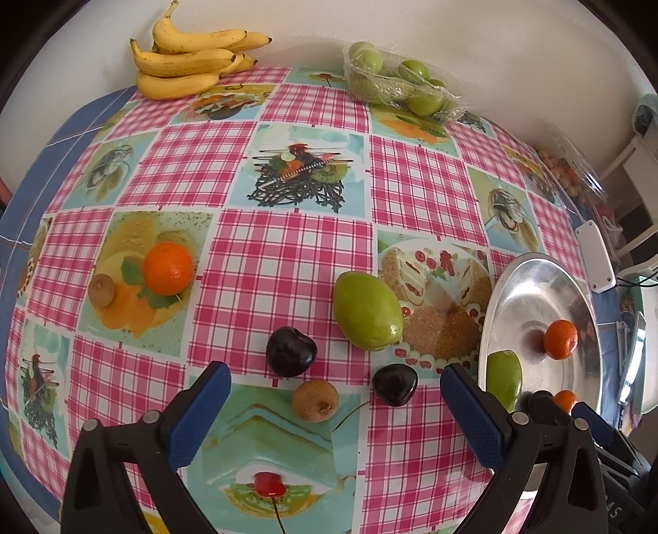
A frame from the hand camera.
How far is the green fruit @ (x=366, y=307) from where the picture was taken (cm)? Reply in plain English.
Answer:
I'd estimate 13.8 cm.
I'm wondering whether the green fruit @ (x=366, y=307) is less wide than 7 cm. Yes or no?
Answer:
Yes
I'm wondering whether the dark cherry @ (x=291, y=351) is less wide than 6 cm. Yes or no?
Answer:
Yes
